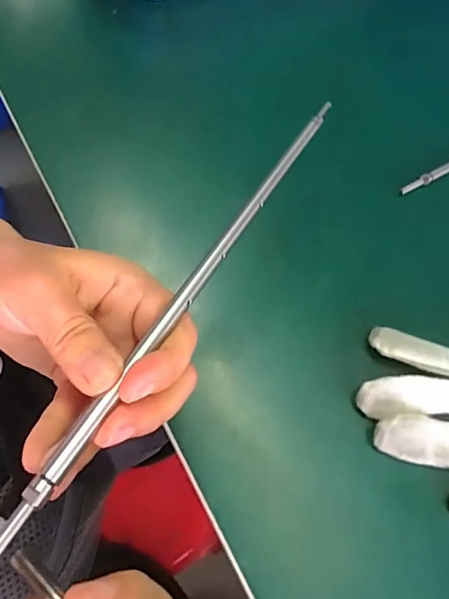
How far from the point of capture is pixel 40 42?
0.734 meters

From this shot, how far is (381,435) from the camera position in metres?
0.250

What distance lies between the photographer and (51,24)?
0.720 m

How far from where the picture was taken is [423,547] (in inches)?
9.77

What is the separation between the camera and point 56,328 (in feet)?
0.571

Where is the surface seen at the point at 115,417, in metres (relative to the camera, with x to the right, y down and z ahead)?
(-0.040, 0.040, 0.168)

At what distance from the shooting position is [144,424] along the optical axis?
17.5cm

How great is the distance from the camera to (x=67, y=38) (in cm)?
70.6

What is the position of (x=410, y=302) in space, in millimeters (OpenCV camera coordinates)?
(111, -2, 284)

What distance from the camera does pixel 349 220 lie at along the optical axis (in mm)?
312

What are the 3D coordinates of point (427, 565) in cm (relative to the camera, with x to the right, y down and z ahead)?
(9.6, 12.3, 24.6)

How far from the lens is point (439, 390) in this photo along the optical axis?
0.260 meters
